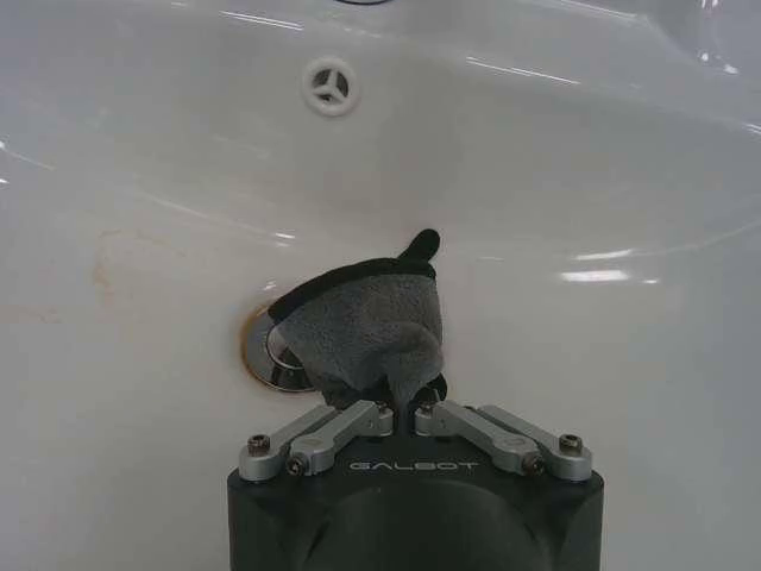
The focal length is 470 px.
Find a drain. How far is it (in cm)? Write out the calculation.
Position in the image: (270, 362)
Edges: (247, 318), (288, 391)
Apparent span = sqrt((288 - 247)^2 + (391 - 318)^2) = 84 px
Actual span: about 4.6 cm
Depth = focal length * actual span / apparent span = 470 * 4.6 / 84 = 25.7 cm
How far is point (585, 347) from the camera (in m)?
0.252
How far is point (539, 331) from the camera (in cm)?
25.3
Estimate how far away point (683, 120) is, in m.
0.220
